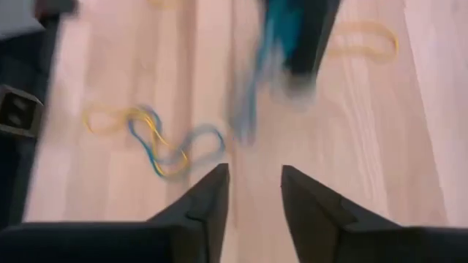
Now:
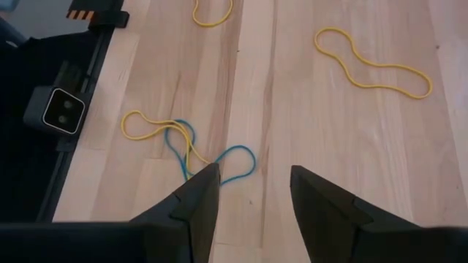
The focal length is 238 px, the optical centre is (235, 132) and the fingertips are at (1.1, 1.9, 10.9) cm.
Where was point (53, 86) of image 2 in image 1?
[3, 89]
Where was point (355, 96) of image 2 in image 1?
[323, 65]
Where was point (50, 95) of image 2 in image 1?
[2, 98]
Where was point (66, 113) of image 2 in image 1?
[19, 114]
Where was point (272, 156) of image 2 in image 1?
[240, 136]
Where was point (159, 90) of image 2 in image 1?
[118, 79]
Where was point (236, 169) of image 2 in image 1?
[204, 152]
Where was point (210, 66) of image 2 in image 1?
[169, 50]
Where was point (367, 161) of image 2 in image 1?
[337, 131]
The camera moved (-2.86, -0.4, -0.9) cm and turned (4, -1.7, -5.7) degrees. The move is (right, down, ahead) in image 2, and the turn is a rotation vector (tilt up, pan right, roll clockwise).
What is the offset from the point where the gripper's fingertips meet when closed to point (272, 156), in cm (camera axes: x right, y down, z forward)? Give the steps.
Same point in image 1: (240, 136)
Lens distortion: small
Corrected for the turn = (240, 136) rotated by (-4, 1.7, 5.7) degrees = (246, 153)
Disparity in x = 246 - 272 = -26 px
Pixels from centre = 246 - 235 = 11 px
Depth = (focal length · move right - pixels from centre · move ahead) / disparity = (238 · (-2.86) - 11 · (-0.9)) / (-26) = (-680.68 - (-9.9)) / (-26) = -670.78 / (-26) = 25.8 cm
Right of the camera = (x - centre x) · depth / focal length = (272 - 235) · 25.8 / 238 = 4.0 cm
Down from the camera = (y - centre y) · depth / focal length = (156 - 132) · 25.8 / 238 = 2.6 cm
From the fingertips = (right, down, depth) - fingertips = (4.0, 2.6, 25.8) - (1.1, 1.9, 10.9) = (2.9, 0.7, 14.9) cm
Between the fingers? no
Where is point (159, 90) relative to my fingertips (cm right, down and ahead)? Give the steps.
Same point in image 1: (118, 79)
Lens distortion: small
Corrected for the turn = (118, 79) rotated by (-4, 1.7, 5.7) degrees = (133, 86)
Disparity in x = 133 - 159 = -26 px
Pixels from centre = 133 - 235 = -102 px
Depth = (focal length · move right - pixels from centre · move ahead) / disparity = (238 · (-2.86) - (-102) · (-0.9)) / (-26) = (-680.68 - 91.8) / (-26) = -772.48 / (-26) = 29.7 cm
Right of the camera ≈ -9.6 cm
Down from the camera ≈ -5.4 cm
From the fingertips = (right, down, depth) - fingertips = (-9.6, -5.4, 29.7) - (1.1, 1.9, 10.9) = (-10.7, -7.3, 18.8) cm
Between the fingers? no
